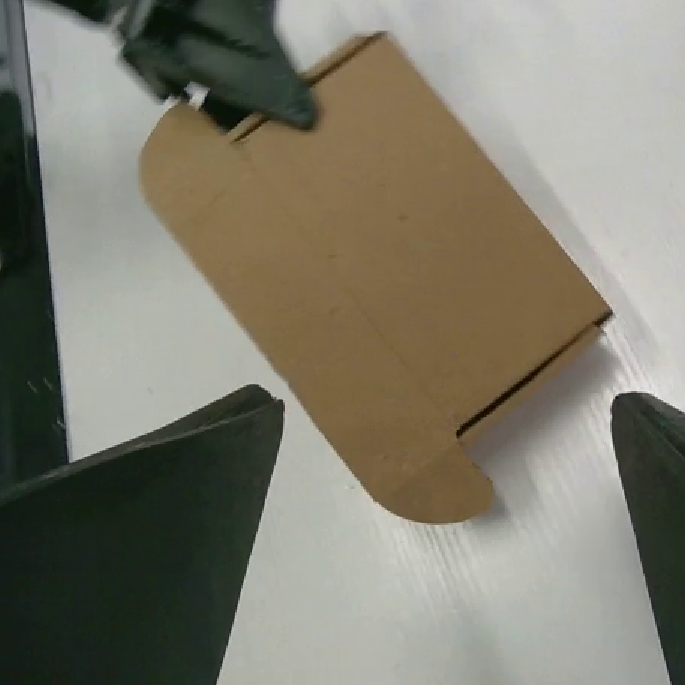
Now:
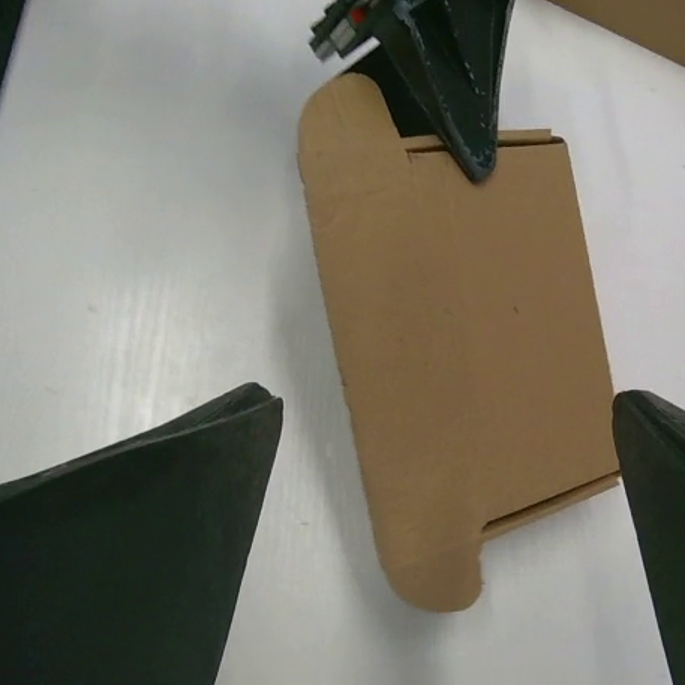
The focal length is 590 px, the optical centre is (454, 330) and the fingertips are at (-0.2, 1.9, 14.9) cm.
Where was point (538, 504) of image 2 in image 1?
[513, 389]
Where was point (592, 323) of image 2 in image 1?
[500, 189]
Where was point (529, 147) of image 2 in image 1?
[349, 62]
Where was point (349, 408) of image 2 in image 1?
[283, 377]
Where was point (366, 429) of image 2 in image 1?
[304, 388]
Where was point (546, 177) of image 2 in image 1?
[381, 78]
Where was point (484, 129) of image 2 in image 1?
[287, 79]
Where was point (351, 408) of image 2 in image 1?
[284, 376]
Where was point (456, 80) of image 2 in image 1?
[236, 55]
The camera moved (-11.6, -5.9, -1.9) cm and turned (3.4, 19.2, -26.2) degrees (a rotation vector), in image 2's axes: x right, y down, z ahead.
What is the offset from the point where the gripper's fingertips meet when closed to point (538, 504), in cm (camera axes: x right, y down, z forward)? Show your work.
In image 1: (513, 389)
Lens distortion: small
Corrected for the turn = (513, 389) rotated by (-3.4, -19.2, 26.2) degrees = (277, 401)
Shift in x = 277 − 538 = -261 px
Pixels from centre = 277 − 454 = -177 px
Depth = (focal length × move right − pixels from centre × move ahead) ÷ shift = (590 × (-11.6) − (-177) × (-1.9)) ÷ (-261) = (-6844 − 336.3) ÷ (-261) = -7180.3 ÷ (-261) = 27.5 cm
Right of the camera = (x − centre x) × depth ÷ focal length = (538 − 454) × 27.5 ÷ 590 = 3.9 cm
Down from the camera = (y − centre y) × depth ÷ focal length = (504 − 330) × 27.5 ÷ 590 = 8.1 cm
Offset = (right, down, depth) − fingertips = (3.9, 8.1, 27.5) − (-0.2, 1.9, 14.9) = (4.1, 6.2, 12.6) cm
Is that point where the fingertips would close? no
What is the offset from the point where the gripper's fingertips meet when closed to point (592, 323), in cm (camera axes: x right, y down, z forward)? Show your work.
In image 1: (500, 189)
Lens distortion: small
Corrected for the turn = (500, 189) rotated by (-3.4, -19.2, 26.2) degrees = (357, 213)
Shift in x = 357 − 592 = -235 px
Pixels from centre = 357 − 454 = -97 px
Depth = (focal length × move right − pixels from centre × move ahead) ÷ shift = (590 × (-11.6) − (-97) × (-1.9)) ÷ (-235) = (-6844 − 184.3) ÷ (-235) = -7028.3 ÷ (-235) = 29.9 cm
Right of the camera = (x − centre x) × depth ÷ focal length = (592 − 454) × 29.9 ÷ 590 = 7.0 cm
Down from the camera = (y − centre y) × depth ÷ focal length = (323 − 330) × 29.9 ÷ 590 = -0.4 cm
Offset = (right, down, depth) − fingertips = (7.0, -0.4, 29.9) − (-0.2, 1.9, 14.9) = (7.2, -2.3, 15.0) cm
Is that point where the fingertips would close? no
